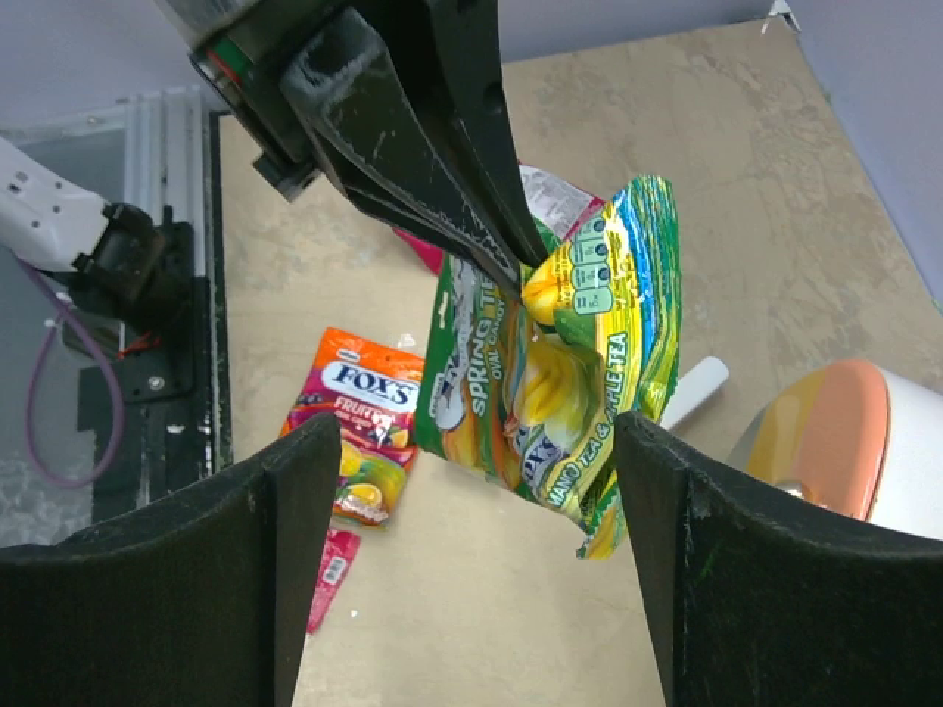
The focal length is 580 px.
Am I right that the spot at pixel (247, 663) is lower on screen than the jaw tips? Yes
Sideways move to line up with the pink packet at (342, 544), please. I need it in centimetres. 12.1 cm left
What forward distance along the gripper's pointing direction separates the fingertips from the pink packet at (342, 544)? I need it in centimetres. ~11.2 cm
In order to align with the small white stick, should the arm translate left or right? Right
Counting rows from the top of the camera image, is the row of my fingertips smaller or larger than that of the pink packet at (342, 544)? Smaller
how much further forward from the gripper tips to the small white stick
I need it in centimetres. ~22.4 cm
